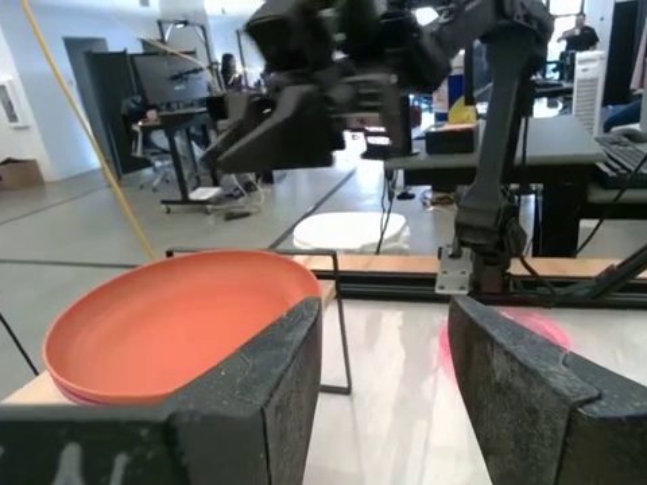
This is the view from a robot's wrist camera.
Of the surface at (61, 23) and the surface at (336, 224), which one is farther from the camera? Answer: The surface at (61, 23).
Tell me the distance between the camera and the surface at (150, 227). A rough figure will do. Answer: 389 cm.
What is the distance between the surface at (150, 227) and the surface at (336, 224), measured point to point? A rough figure will do. Answer: 266 cm.
Camera-to-surface at (401, 46) range? A rough figure will do. Answer: 39 cm.
Give the depth of the surface at (165, 174) relative to the camera. A rough figure will do. Answer: 484 cm.
Straight-line distance, the surface at (165, 174) to the surface at (332, 239)? A rough figure will do. Answer: 376 cm.
What depth would a depth sensor at the camera report for the surface at (332, 239)? A rough figure will do. Answer: 158 cm.
